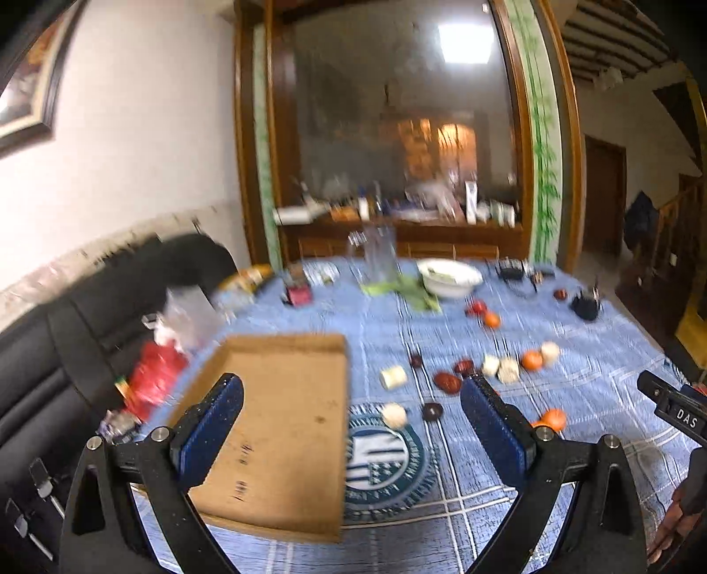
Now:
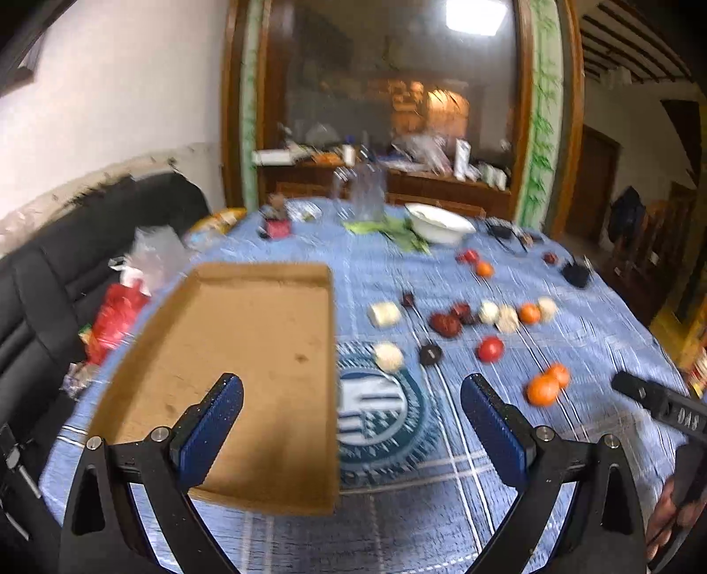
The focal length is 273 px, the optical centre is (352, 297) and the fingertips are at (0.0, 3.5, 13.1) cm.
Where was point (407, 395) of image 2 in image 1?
[409, 448]
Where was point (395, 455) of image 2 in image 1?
[395, 498]
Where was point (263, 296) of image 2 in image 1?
[286, 364]
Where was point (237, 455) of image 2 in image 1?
[264, 496]
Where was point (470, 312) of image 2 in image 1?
[473, 367]
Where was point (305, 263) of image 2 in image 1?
[322, 334]
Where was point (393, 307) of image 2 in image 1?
[400, 371]
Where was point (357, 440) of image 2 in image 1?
[364, 486]
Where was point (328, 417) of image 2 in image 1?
[340, 466]
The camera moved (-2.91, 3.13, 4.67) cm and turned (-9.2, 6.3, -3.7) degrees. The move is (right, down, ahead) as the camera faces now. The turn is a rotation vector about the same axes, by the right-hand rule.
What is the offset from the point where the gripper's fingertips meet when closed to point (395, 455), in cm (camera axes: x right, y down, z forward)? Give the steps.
In image 1: (395, 498)
Lens distortion: noticeable, but triangulation still works here
Without the rotation = (395, 498) rotated by (9.2, -6.3, 3.7) degrees = (352, 437)
Shift in x = 352 - 395 = -43 px
Pixels from centre = 352 - 352 = 0 px
Depth = (focal length * move right - pixels from centre * move ahead) / shift = (273 * (-2.91) - 0 * 4.67) / (-43) = (-794.43 - 0) / (-43) = -794.43 / (-43) = 18.5 cm
Right of the camera: about 3.3 cm
Down from the camera: about 12.3 cm
From the fingertips = (right, down, depth) - fingertips = (3.3, 12.3, 18.5) - (0.0, 3.5, 13.1) = (3.3, 8.8, 5.4) cm
Would closing now pinch that exact spot? no
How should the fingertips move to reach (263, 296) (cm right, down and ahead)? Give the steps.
In image 1: (286, 364)
Lens distortion: too large to triangulate
Estimated depth: about 35.8 cm
Right of the camera: about -12.2 cm
Down from the camera: about -0.1 cm
From the fingertips = (right, down, depth) - fingertips = (-12.2, -0.1, 35.8) - (0.0, 3.5, 13.1) = (-12.2, -3.6, 22.7) cm
Would closing now pinch that exact spot? no
